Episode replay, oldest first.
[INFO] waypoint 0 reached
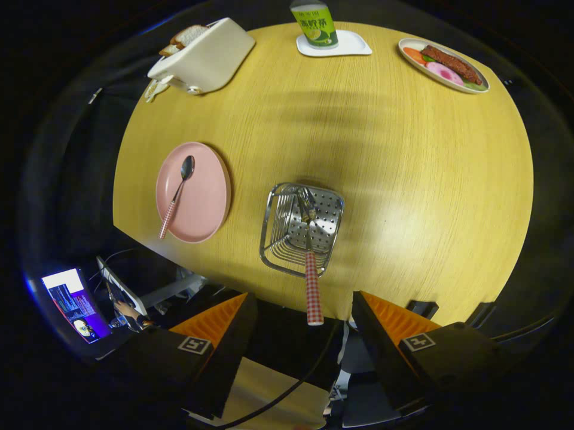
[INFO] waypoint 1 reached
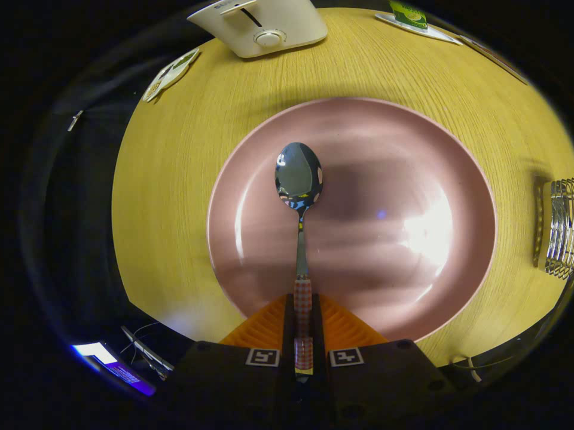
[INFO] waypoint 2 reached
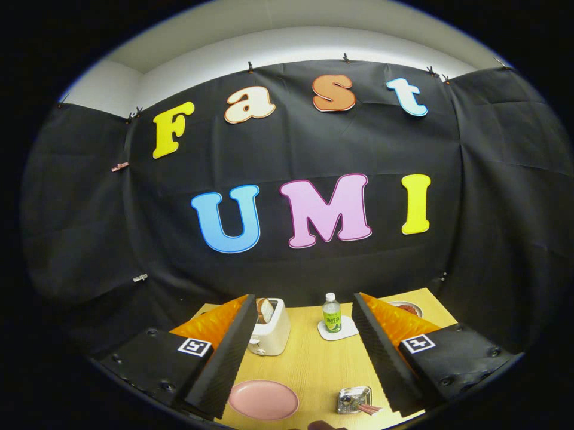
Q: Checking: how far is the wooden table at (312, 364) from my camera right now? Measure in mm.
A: Its depth is about 430 mm.
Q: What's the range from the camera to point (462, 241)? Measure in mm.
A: 714 mm, roughly.
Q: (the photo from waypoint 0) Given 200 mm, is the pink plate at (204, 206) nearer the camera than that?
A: No.
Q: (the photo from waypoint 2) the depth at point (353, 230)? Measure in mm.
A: 794 mm from the camera.
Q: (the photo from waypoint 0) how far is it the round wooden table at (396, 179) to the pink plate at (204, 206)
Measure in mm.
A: Estimated: 326 mm.
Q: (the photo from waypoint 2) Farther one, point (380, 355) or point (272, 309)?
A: Point (272, 309), I'd say.
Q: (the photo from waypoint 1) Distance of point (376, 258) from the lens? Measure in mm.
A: 125 mm from the camera.
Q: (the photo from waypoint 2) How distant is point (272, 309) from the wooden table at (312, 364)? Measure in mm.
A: That's roughly 272 mm.
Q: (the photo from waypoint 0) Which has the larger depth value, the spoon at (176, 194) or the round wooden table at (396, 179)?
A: The spoon sits farther back.
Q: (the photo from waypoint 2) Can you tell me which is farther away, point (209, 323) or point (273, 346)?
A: Point (273, 346) lies farther out.
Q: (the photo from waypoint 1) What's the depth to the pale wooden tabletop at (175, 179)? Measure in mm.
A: Approximately 208 mm.
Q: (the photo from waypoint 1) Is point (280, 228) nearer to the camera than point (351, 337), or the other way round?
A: Point (351, 337) is closer to the camera.
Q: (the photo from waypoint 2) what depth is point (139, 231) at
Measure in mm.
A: Approximately 877 mm.
